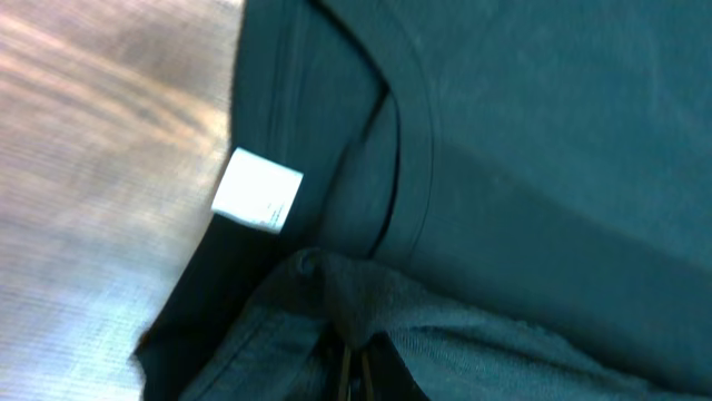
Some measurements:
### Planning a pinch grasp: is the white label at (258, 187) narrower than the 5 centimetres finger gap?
yes

